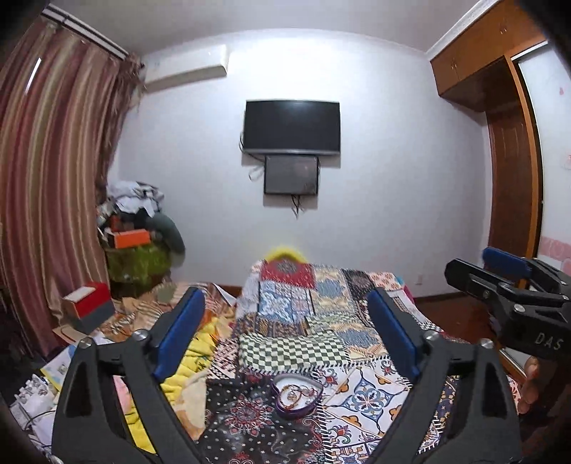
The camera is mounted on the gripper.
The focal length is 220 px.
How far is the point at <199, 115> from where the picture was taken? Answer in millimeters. Roughly 1575 millimeters.
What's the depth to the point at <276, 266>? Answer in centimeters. I'd say 99.7 centimeters.
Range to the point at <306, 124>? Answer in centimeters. Maybe 151.1 centimeters.
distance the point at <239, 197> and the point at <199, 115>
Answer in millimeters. Looks like 811 millimeters.
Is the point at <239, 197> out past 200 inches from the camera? No.
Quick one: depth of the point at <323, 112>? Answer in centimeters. Maybe 149.1 centimeters.
